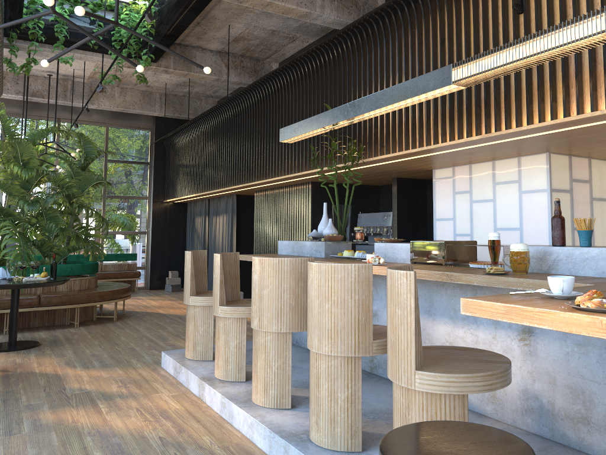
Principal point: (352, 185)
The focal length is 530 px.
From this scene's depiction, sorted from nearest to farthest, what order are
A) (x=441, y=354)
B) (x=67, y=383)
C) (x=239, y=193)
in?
(x=441, y=354), (x=67, y=383), (x=239, y=193)

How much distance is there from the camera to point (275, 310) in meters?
3.43

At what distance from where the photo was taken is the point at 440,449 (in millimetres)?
1405

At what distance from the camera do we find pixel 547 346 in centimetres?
294

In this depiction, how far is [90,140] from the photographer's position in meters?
8.65

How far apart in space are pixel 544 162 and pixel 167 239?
9743 millimetres

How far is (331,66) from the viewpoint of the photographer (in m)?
6.30

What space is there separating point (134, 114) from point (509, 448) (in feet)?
40.7

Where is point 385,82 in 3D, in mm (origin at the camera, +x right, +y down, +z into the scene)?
(327, -1047, 5326)

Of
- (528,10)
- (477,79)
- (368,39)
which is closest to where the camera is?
(477,79)

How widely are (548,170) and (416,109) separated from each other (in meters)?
1.35

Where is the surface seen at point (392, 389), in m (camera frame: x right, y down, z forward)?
(0.29, 1.48, 3.82)

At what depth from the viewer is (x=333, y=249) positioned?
487 centimetres

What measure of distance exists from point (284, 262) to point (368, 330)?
2.99 ft

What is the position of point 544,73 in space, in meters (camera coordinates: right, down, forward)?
(1.39, -0.81, 3.82)

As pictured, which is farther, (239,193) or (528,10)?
(239,193)

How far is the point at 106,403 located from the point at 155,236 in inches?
341

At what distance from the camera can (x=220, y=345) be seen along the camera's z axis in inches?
162

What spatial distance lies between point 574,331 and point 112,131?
1234 centimetres

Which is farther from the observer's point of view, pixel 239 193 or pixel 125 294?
pixel 239 193

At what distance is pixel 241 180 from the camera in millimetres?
8429

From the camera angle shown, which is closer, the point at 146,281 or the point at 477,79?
the point at 477,79

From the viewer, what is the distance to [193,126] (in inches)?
418
